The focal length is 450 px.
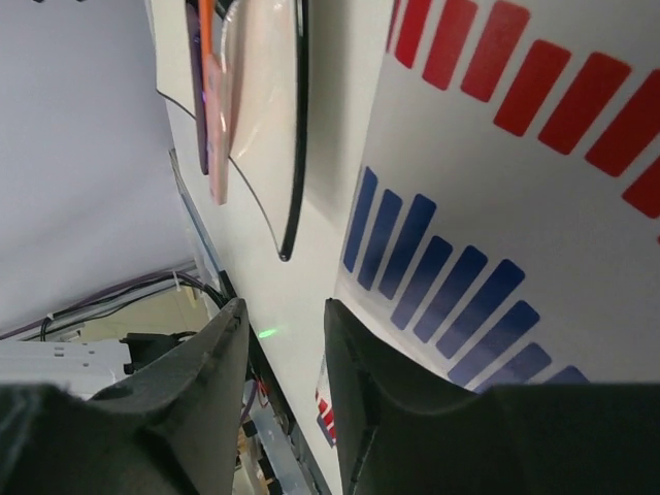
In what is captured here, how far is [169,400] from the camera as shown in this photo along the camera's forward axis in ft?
0.201

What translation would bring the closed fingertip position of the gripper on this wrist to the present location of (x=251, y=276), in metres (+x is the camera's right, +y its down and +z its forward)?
(-0.052, 0.006, 0.221)

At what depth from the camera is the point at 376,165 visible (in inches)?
4.88

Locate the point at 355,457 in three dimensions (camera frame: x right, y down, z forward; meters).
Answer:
(0.004, 0.037, 0.080)

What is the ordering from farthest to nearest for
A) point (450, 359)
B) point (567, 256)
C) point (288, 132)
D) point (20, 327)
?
point (20, 327) > point (288, 132) > point (450, 359) > point (567, 256)

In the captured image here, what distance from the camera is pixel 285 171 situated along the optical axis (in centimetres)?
19.6

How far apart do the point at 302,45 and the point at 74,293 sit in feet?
2.509

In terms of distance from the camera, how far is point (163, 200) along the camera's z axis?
69.2 centimetres

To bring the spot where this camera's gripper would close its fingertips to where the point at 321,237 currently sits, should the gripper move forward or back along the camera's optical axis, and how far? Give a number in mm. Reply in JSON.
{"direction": "forward", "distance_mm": 48}

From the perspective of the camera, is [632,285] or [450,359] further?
[450,359]

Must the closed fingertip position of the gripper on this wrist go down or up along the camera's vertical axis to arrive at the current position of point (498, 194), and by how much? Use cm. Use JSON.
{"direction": "up", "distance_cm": 2.9}

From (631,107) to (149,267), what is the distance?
0.827 metres

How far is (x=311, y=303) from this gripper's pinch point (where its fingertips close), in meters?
0.095

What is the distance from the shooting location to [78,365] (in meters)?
0.414

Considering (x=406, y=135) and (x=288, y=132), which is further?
(x=288, y=132)

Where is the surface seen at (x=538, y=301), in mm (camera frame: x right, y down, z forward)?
(41, 11, 93)

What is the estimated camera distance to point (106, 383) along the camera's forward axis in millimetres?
412

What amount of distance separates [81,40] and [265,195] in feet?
1.220

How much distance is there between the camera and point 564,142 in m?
0.075

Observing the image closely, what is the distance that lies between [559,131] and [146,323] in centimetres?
80.2

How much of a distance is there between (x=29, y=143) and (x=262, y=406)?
425mm

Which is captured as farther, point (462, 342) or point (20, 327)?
point (20, 327)

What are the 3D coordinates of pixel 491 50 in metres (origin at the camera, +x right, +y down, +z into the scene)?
(0.028, -0.034, 0.080)

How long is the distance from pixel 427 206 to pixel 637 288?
0.048 metres

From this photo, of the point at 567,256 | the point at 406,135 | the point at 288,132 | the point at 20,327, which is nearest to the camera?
the point at 567,256

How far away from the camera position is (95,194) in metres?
0.611

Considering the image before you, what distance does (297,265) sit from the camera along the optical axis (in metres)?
0.242
